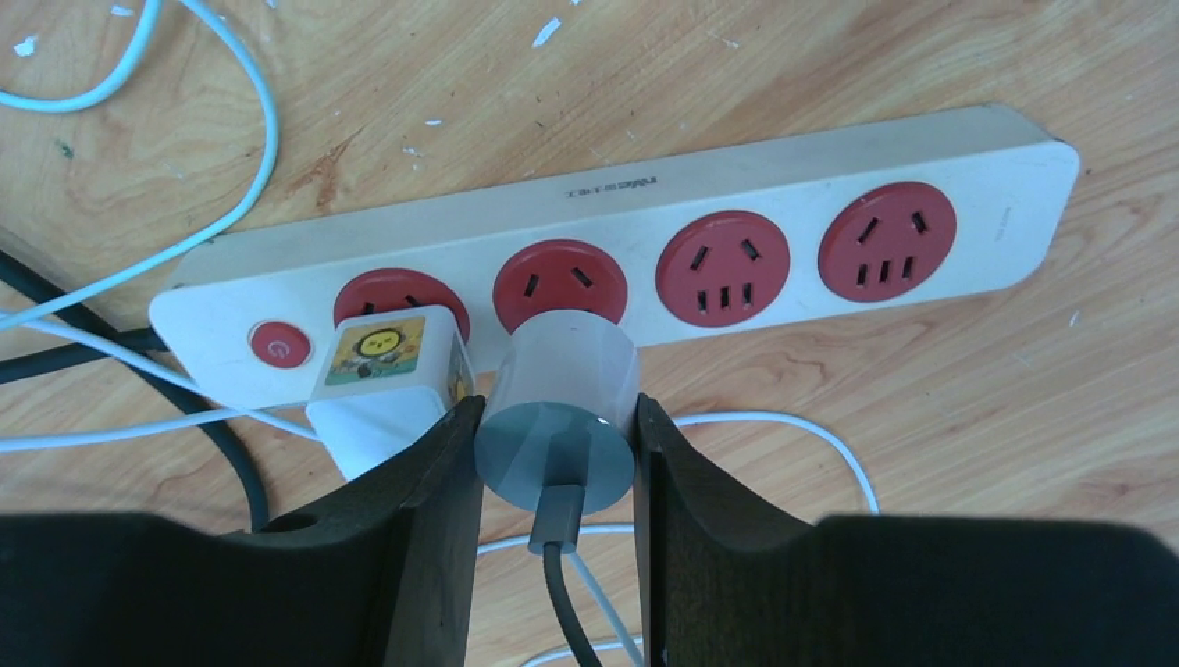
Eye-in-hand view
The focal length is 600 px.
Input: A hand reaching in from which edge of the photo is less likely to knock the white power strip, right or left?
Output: Right
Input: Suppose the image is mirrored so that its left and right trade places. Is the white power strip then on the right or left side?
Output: Right
